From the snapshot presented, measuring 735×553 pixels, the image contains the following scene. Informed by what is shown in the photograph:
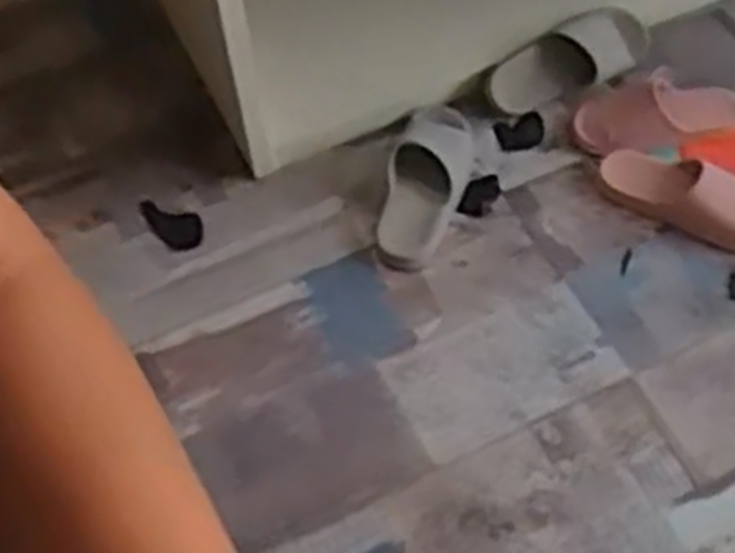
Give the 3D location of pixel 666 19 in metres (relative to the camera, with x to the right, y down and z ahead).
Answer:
(0.424, -0.365, 1.685)

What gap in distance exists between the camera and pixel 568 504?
4.409 ft

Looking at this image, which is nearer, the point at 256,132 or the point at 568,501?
the point at 568,501

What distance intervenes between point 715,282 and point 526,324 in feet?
0.800

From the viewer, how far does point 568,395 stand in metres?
1.411

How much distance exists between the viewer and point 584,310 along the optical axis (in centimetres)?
147.4

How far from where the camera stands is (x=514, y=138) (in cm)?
160.6

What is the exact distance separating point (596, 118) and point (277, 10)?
473 millimetres

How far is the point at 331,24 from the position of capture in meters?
1.406

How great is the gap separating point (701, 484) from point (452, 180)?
0.500m

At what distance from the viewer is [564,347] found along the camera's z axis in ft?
4.746

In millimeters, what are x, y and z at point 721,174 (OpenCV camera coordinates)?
(461, -133, 1535)

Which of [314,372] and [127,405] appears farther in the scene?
[314,372]

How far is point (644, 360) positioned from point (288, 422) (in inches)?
17.02

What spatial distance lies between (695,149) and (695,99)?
2.95 inches

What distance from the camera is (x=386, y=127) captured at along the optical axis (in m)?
1.579

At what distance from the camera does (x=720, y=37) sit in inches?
65.75

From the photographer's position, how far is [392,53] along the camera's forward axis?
4.889 ft

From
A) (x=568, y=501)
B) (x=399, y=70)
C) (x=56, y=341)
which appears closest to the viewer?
(x=56, y=341)

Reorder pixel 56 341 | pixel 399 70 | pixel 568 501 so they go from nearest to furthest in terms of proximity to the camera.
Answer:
pixel 56 341 < pixel 568 501 < pixel 399 70

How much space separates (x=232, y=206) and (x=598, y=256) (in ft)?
1.567

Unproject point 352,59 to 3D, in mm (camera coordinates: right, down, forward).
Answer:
(-18, -261, 1455)

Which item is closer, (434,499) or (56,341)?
(56,341)
